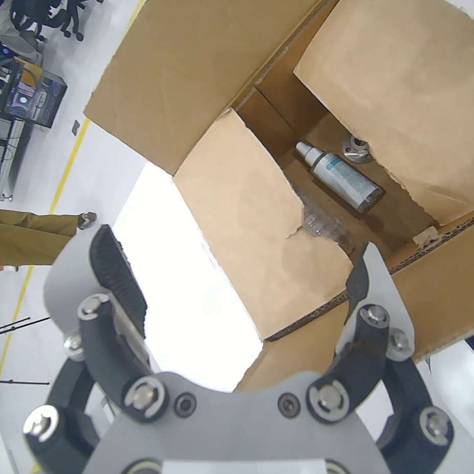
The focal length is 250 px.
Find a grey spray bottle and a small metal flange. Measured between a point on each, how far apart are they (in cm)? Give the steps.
Grey spray bottle: pixel (339, 177), depth ≈ 33.2 cm
Small metal flange: pixel (357, 148), depth ≈ 34.1 cm
Difference in the image plane ≈ 5.2 cm
Depth difference = 34.1 - 33.2 = 0.9 cm
Straight-line distance = sqrt(difference in the image plane^2 + depth difference^2) = sqrt(5.2^2 + 0.9^2) = 5.3 cm
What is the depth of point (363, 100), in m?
0.23
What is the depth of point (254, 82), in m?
0.29
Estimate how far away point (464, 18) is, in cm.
16.8
